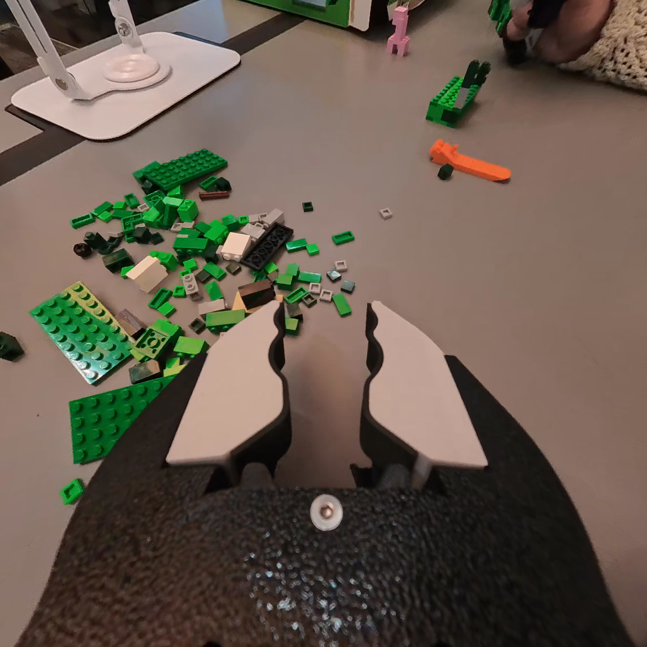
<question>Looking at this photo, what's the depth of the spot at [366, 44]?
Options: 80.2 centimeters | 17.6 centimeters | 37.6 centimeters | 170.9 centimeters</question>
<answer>37.6 centimeters</answer>
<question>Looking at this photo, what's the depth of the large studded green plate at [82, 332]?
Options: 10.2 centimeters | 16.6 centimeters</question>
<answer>16.6 centimeters</answer>
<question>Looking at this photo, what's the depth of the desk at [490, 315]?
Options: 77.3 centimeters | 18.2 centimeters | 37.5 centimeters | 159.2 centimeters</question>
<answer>18.2 centimeters</answer>
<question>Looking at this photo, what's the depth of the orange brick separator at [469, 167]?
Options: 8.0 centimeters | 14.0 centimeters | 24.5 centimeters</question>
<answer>24.5 centimeters</answer>
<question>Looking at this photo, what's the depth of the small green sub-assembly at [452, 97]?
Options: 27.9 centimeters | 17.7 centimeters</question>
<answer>27.9 centimeters</answer>
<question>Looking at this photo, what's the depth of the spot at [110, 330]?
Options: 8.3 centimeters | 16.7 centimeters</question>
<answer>16.7 centimeters</answer>
